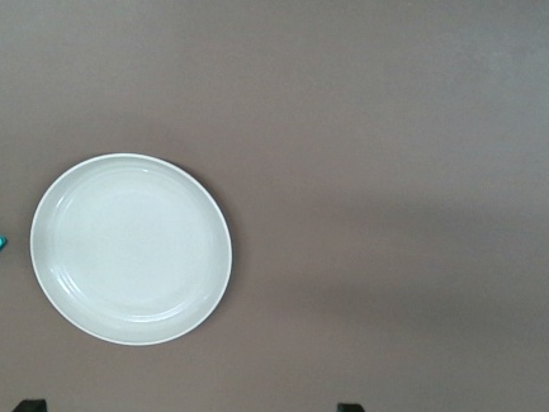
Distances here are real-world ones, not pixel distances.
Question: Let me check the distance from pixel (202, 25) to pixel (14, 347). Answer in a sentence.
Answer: My estimate is 15.5 in.

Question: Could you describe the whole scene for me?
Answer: A round whitish plate with a raised rim rests on the left side of a plain brownish-grey surface. A small bit of something teal peeks in at the left edge, and two dark tips show along the bottom edge. The right side of the surface is bare apart from some soft shadows.

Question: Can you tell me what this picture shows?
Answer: A round, pale plate sits on a plain brownish-grey surface, seen from above.

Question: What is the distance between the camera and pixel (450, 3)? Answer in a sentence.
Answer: The camera is 18.1 in from pixel (450, 3).

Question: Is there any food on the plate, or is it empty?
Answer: It's empty.

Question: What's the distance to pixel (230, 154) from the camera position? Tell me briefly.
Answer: Roughly 18.8 in.

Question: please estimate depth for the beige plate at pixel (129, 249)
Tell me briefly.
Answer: Close to 19.3 in.

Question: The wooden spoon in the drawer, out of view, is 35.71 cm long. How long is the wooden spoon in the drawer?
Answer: The wooden spoon is 35.71 cm long.

